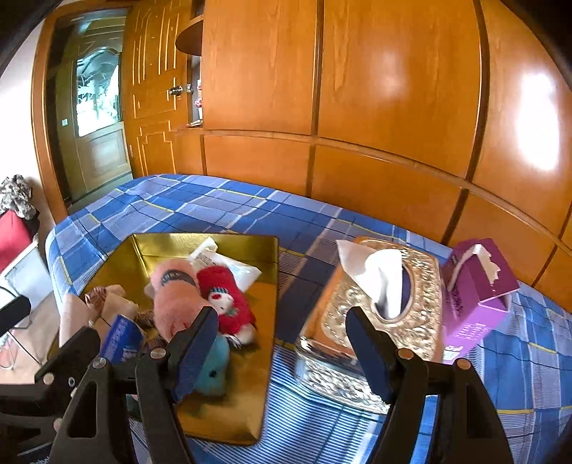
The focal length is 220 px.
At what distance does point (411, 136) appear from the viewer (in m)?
0.365

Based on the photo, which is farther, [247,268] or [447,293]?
[247,268]

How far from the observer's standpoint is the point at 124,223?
1.479 feet

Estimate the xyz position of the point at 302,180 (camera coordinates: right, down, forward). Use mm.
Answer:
(57, -181, 557)

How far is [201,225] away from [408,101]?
519mm

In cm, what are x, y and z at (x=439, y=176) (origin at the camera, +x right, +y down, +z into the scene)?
(35.3, -16.3, 37.6)

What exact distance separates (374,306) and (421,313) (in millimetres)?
44

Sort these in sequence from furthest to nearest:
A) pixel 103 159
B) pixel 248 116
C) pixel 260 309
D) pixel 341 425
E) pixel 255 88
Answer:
pixel 103 159
pixel 248 116
pixel 255 88
pixel 260 309
pixel 341 425

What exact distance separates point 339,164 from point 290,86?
23.2 cm

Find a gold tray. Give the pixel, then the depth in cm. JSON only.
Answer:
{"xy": [150, 246], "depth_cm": 34.3}

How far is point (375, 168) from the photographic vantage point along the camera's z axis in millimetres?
449

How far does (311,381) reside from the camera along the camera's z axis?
16.9cm

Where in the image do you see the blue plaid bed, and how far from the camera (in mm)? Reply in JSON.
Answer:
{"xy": [250, 211], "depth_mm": 489}

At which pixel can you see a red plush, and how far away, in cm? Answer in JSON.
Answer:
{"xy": [225, 296], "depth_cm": 23.4}

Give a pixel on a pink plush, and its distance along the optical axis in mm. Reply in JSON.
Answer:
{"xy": [175, 293], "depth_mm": 174}

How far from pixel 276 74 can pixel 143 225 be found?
0.494 m

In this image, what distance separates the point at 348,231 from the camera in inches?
17.09

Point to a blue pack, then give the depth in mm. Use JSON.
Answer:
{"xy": [122, 339], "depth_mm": 164}

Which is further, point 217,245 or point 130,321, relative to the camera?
point 217,245

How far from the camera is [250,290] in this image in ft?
1.020

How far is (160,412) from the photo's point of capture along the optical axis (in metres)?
0.045

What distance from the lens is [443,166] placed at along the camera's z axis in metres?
0.360

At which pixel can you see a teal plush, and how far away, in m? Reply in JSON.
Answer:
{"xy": [215, 371], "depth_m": 0.170}
